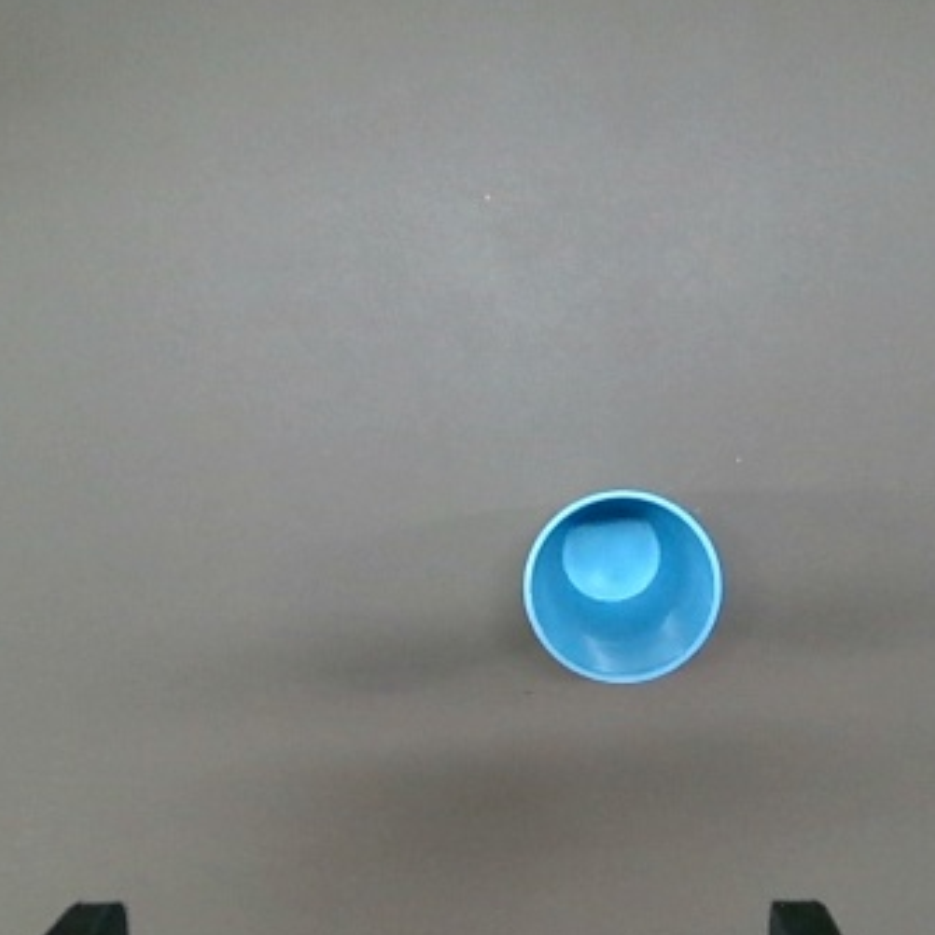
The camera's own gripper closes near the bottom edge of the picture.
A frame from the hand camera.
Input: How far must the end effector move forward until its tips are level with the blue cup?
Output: Approx. 0.370m
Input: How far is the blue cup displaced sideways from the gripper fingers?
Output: Right by 0.058m
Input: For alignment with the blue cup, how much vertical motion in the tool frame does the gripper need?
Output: Up by 0.002m
